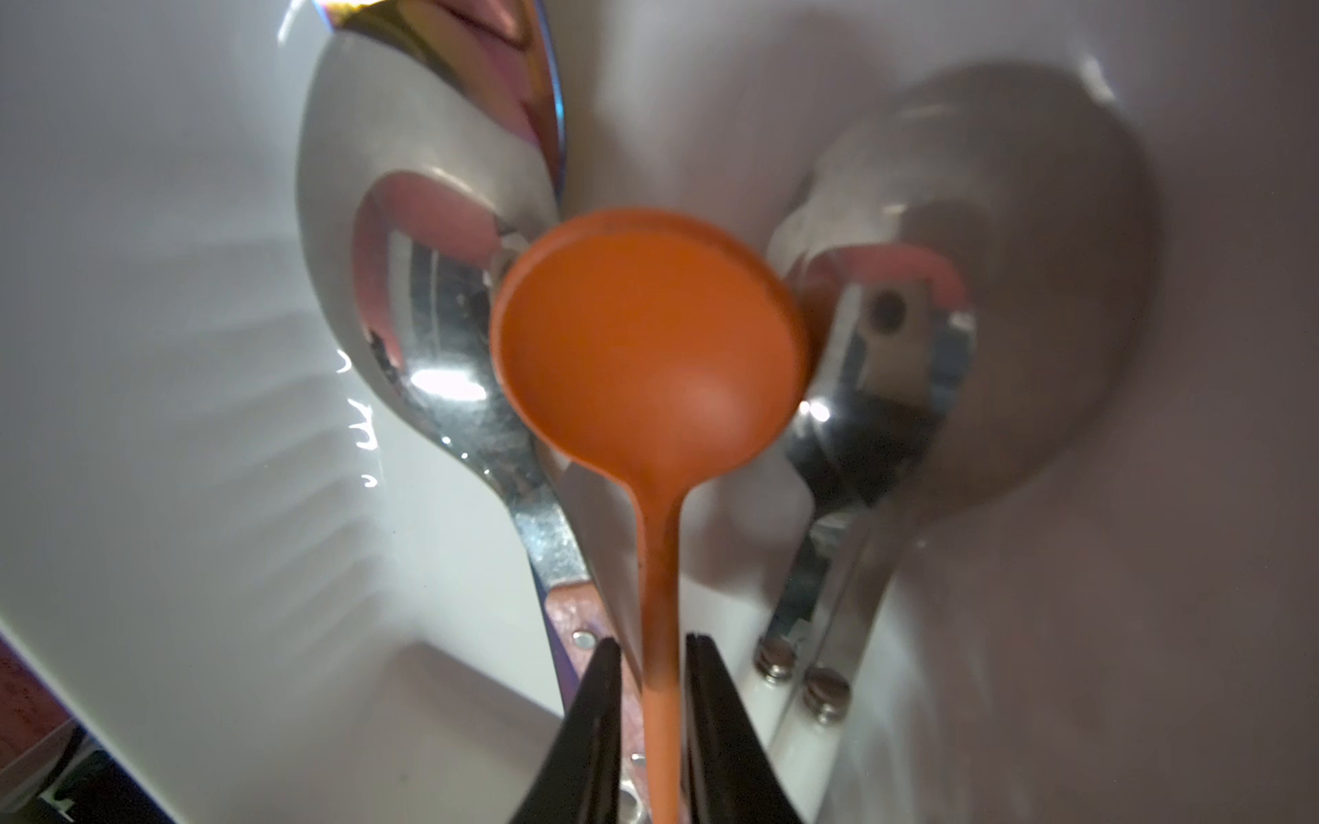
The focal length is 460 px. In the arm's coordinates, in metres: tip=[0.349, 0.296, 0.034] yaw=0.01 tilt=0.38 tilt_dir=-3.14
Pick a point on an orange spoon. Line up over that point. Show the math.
Orange spoon: at (648, 336)
Where the gripper would land: (654, 670)
Offset right in the image ≈ 0.000 m
Offset up in the image ≈ 0.067 m
Image right, in the arm's axes = (cos(yaw), sin(yaw)) = (cos(0.01), sin(0.01)) = (1.000, 0.010)
Image up, in the arm's axes = (-sin(yaw), cos(yaw)) = (-0.010, 1.000)
Move = offset right * image right + offset up * image up = 0.000 * (1.000, 0.010) + 0.067 * (-0.010, 1.000) = (-0.001, 0.067) m
Goal = tip + move = (0.349, 0.296) + (-0.001, 0.067) = (0.348, 0.363) m
Length of the move = sqrt((-0.001)^2 + 0.067^2) = 0.067 m
Lined up before the move (within 0.02 m)? 0.067 >= 0.02, so no
